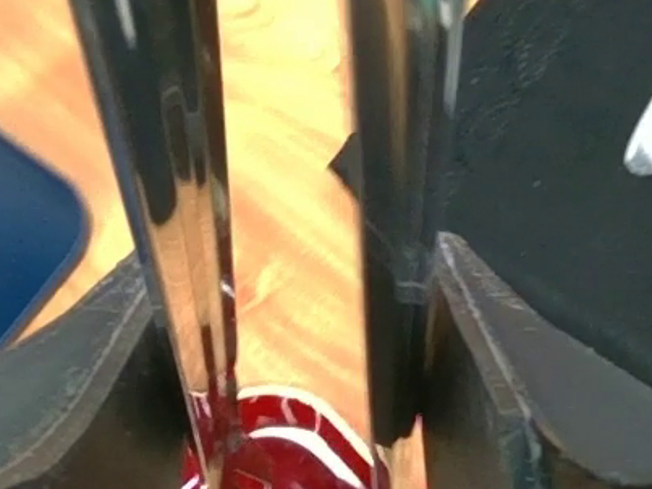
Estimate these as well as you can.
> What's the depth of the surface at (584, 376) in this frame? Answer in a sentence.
The surface at (584, 376) is at a depth of 3.7 in.
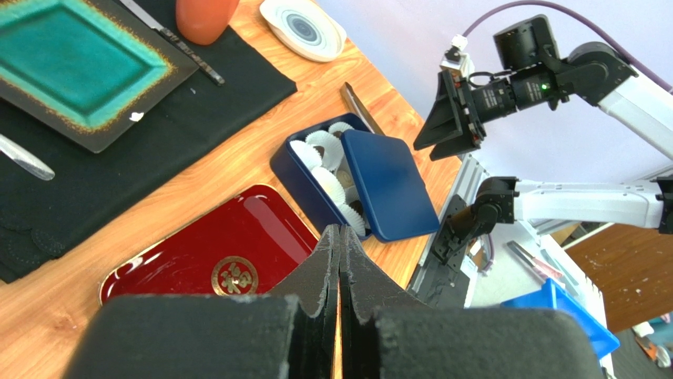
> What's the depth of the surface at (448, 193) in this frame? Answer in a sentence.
The surface at (448, 193) is at a depth of 30.4 in.
